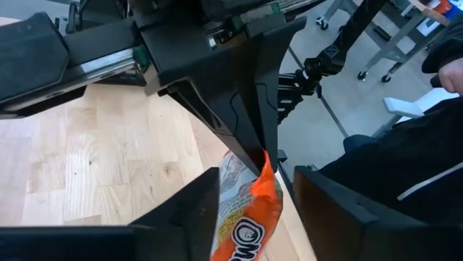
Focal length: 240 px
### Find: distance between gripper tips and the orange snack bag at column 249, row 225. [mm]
About 24 millimetres.

